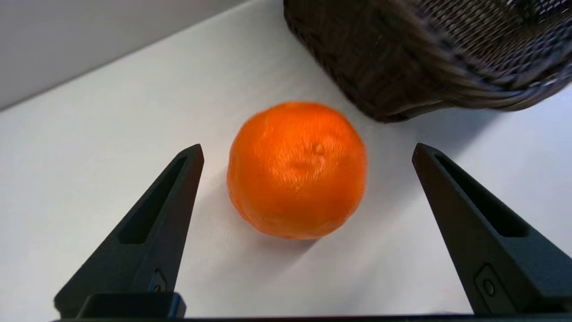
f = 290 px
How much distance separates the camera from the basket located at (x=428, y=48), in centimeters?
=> around 12.5cm
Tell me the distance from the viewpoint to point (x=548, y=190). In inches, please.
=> around 9.4in
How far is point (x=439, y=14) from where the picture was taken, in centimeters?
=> around 27.3cm
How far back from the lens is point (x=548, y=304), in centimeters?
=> around 6.1cm
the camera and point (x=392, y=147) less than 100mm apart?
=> nope
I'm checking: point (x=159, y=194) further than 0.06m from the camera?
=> yep
